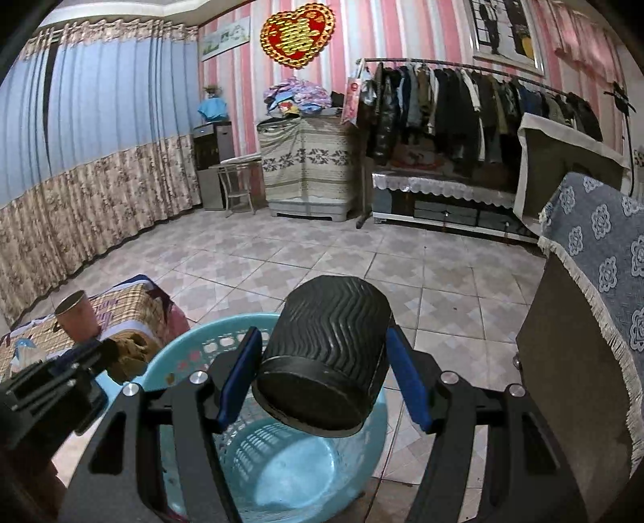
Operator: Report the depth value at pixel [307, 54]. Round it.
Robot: About 176 centimeters
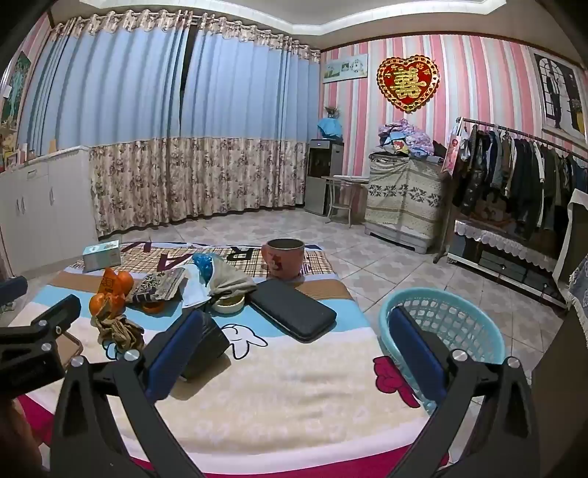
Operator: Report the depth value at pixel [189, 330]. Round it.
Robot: About 9 centimeters
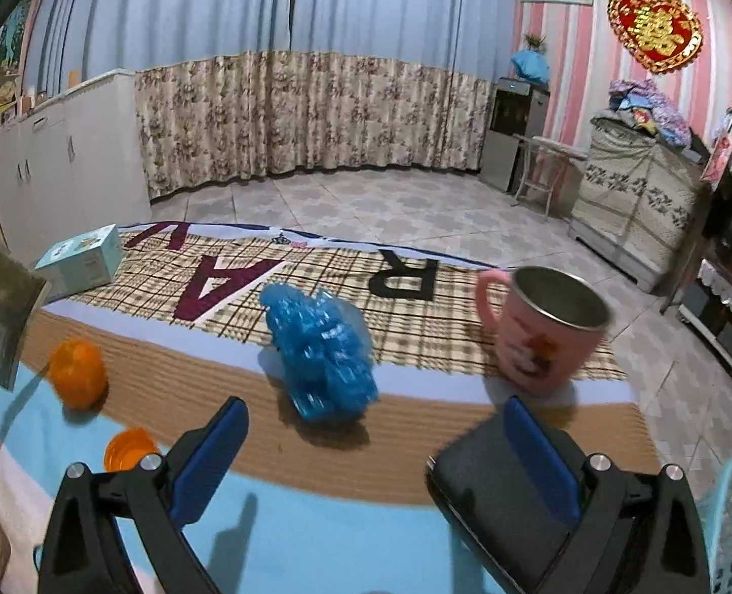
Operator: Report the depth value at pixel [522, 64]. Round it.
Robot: About 180 centimeters
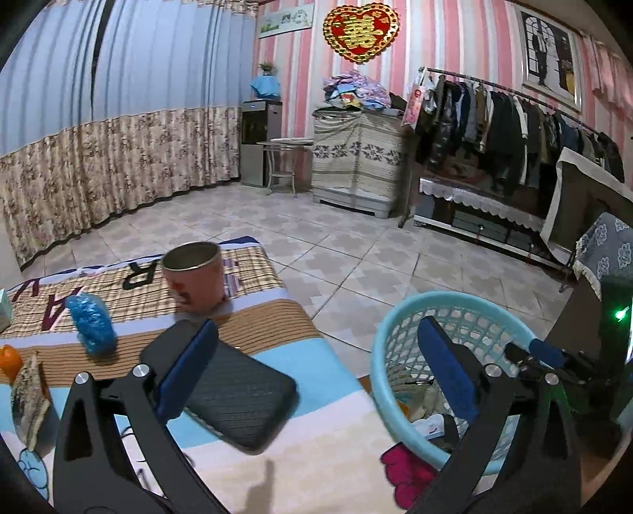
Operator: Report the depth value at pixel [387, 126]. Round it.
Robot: About 167 centimeters
